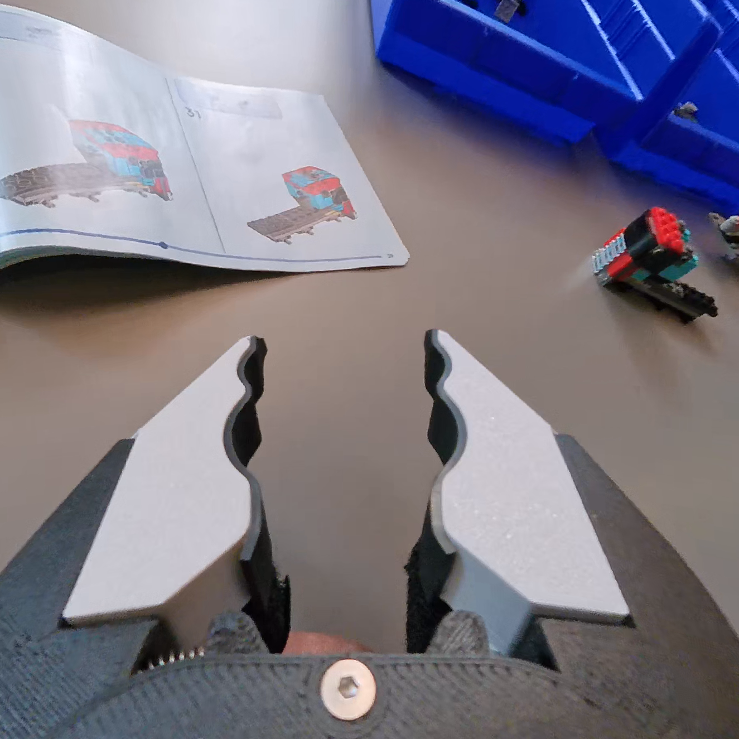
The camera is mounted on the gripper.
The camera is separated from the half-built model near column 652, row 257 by 0.285 metres.
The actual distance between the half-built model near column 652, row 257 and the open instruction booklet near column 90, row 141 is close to 0.302 metres.
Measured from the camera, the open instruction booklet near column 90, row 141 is 0.172 metres away.
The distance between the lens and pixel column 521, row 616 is 0.062 metres.
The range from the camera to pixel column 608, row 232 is 0.350 metres.
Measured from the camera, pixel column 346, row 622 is 0.145 metres away.
